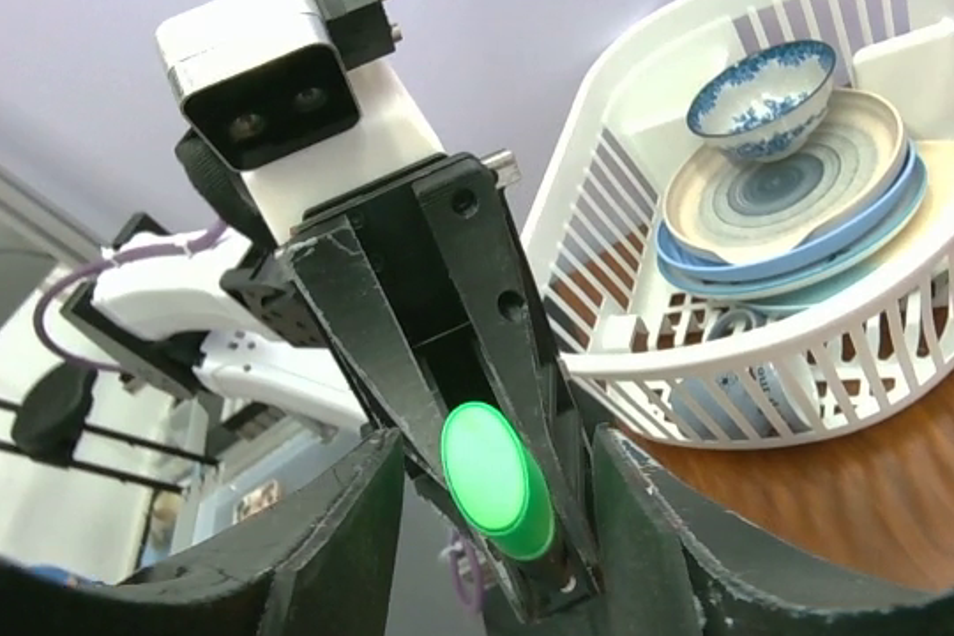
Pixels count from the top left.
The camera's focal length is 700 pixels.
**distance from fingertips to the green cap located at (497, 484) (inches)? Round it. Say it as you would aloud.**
one inch

